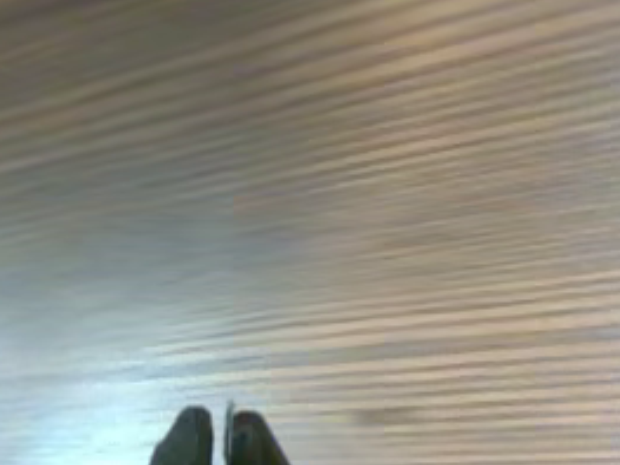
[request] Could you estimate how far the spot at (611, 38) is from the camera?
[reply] around 10.3 cm
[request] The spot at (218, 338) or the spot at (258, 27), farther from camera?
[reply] the spot at (218, 338)
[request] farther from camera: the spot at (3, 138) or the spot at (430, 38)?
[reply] the spot at (3, 138)
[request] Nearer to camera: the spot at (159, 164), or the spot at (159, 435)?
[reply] the spot at (159, 164)
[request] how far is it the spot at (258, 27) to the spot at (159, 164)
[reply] around 3.1 cm
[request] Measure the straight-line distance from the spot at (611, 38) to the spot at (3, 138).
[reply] around 10.5 cm
